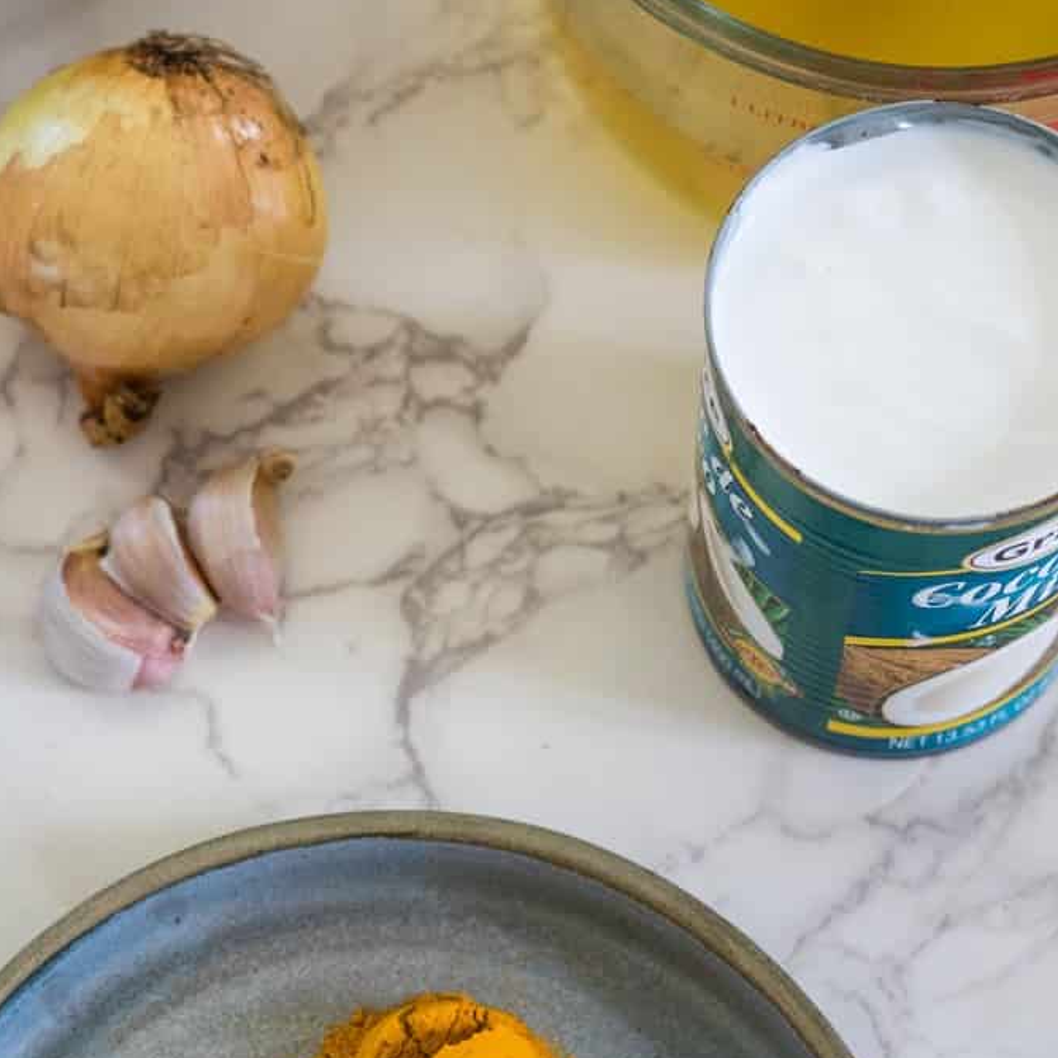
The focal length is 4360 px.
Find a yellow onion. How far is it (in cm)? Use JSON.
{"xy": [143, 218], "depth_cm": 81.3}
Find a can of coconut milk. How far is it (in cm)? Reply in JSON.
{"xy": [917, 421], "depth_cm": 73.5}
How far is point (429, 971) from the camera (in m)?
0.80
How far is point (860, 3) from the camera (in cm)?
82.5
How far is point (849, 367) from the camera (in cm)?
74.0
